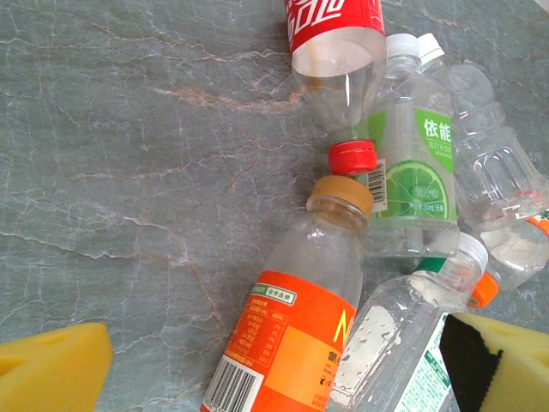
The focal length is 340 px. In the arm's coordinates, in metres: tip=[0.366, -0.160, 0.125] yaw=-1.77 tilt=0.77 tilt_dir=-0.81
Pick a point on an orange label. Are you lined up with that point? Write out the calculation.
Orange label: pixel (279, 364)
Spot straight below the gripper: (182, 296)
Gap right in the picture ≈ 0.030 m
Gap up in the picture ≈ -0.027 m
Picture right, in the arm's axes = (cos(yaw), sin(yaw)) = (cos(-1.77), sin(-1.77)) = (-0.198, -0.980)
Picture up, in the arm's axes = (-sin(yaw), cos(yaw)) = (0.980, -0.198)
Move = gap right × picture right + gap up × picture up = 0.030 × (-0.198, -0.980) + (-0.027) × (0.980, -0.198) = (-0.032, -0.024) m
New position = tip + move = (0.366, -0.160) + (-0.032, -0.024) = (0.334, -0.184) m
Length of the move = √((-0.032)² + (-0.024)²) = 0.040 m
Lined up (within 0.02 m)? 0.040 ≥ 0.02, so no
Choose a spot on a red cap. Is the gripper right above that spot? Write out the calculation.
Red cap: pixel (352, 158)
Spot straight below the gripper: (182, 296)
Gap right in the picture ≈ 0.091 m
Gap up in the picture ≈ 0.080 m
Picture right, in the arm's axes = (cos(yaw), sin(yaw)) = (cos(-1.77), sin(-1.77)) = (-0.198, -0.980)
Picture up, in the arm's axes = (-sin(yaw), cos(yaw)) = (0.980, -0.198)
Move = gap right × picture right + gap up × picture up = 0.091 × (-0.198, -0.980) + 0.080 × (0.980, -0.198) = (0.060, -0.105) m
New position = tip + move = (0.366, -0.160) + (0.060, -0.105) = (0.426, -0.265) m
Length of the move = √(0.060² + (-0.105)²) = 0.121 m
Lined up (within 0.02 m)? 0.121 ≥ 0.02, so no
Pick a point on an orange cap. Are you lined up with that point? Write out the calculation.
Orange cap: pixel (486, 289)
Spot straight below the gripper: (182, 296)
Gap right in the picture ≈ 0.225 m
Gap up in the picture ≈ -0.007 m, after correcting for the viewing angle (in raw pixels, the point is above the landing spot)
Picture right, in the arm's axes = (cos(yaw), sin(yaw)) = (cos(-1.77), sin(-1.77)) = (-0.198, -0.980)
Picture up, in the arm's axes = (-sin(yaw), cos(yaw)) = (0.980, -0.198)
Move = gap right × picture right + gap up × picture up = 0.225 × (-0.198, -0.980) + (-0.007) × (0.980, -0.198) = (-0.051, -0.219) m
New position = tip + move = (0.366, -0.160) + (-0.051, -0.219) = (0.315, -0.379) m
Length of the move = √((-0.051)² + (-0.219)²) = 0.225 m
Lined up (within 0.02 m)? 0.225 ≥ 0.02, so no
